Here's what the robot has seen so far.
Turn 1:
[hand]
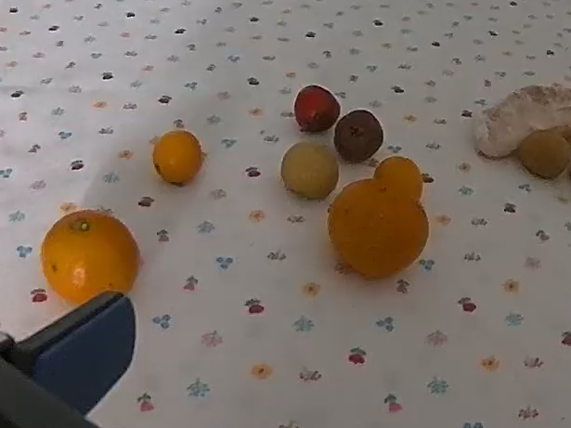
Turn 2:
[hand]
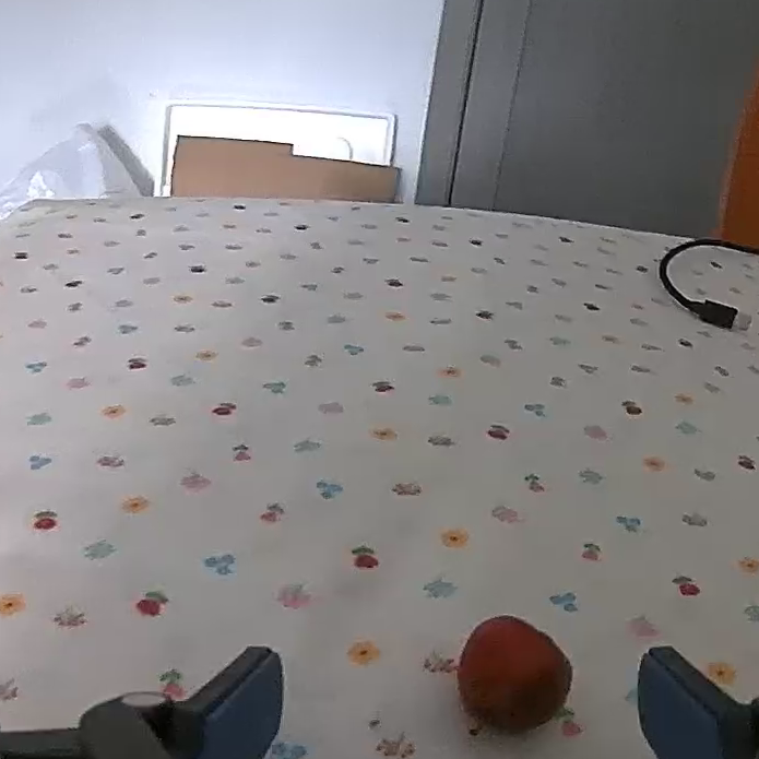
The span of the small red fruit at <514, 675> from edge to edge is 2.4 cm.
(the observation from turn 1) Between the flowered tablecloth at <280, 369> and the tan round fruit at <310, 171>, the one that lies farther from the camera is the tan round fruit.
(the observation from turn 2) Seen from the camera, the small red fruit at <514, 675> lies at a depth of 16.4 cm.
